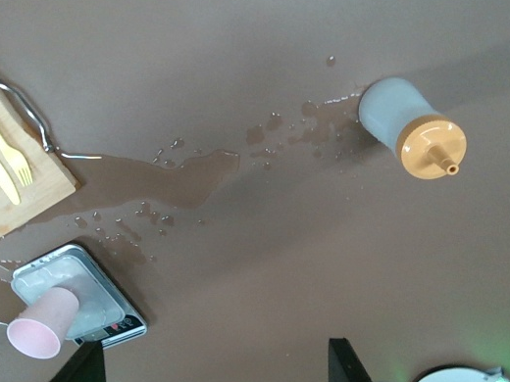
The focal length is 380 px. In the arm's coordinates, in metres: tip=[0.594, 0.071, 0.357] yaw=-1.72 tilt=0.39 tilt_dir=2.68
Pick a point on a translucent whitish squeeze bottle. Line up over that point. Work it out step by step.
Translucent whitish squeeze bottle: pixel (429, 143)
Spot straight below the gripper: (265, 121)
Offset right in the image ≈ 0.145 m
Offset up in the image ≈ 0.028 m (measured in the arm's xy plane; from this camera angle, the point appears below the landing spot)
Image right, in the arm's axes = (cos(yaw), sin(yaw)) = (cos(-1.72), sin(-1.72)) = (-0.149, -0.989)
Image up, in the arm's axes = (-sin(yaw), cos(yaw)) = (0.989, -0.149)
Move = offset right × image right + offset up × image up = 0.145 × (-0.149, -0.989) + 0.028 × (0.989, -0.149) = (0.006, -0.148) m
New position = tip + move = (0.594, 0.071) + (0.006, -0.148) = (0.600, -0.077) m
Distance to move = √(0.006² + (-0.148)²) = 0.148 m
Lined up before the move (within 0.02 m)? 0.148 ≥ 0.02, so no
